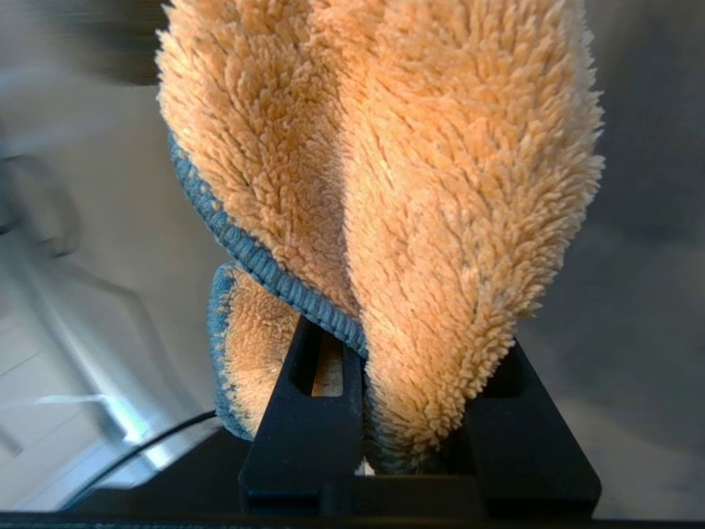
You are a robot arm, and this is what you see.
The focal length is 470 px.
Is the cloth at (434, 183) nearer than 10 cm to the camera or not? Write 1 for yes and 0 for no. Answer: 1
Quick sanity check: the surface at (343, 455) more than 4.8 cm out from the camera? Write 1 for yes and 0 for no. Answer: 1
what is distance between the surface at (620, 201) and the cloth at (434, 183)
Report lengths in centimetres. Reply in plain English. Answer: Between the surface at (620, 201) and the cloth at (434, 183), the distance is 11.4 cm.
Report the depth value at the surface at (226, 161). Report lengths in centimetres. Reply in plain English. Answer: The z-distance from the camera to the surface at (226, 161) is 7.1 cm.
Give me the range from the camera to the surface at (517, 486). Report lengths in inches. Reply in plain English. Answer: The estimated depth of the surface at (517, 486) from the camera is 2.6 in.
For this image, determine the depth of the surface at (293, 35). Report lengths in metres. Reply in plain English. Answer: From the viewpoint of this photo, the surface at (293, 35) is 0.068 m away.
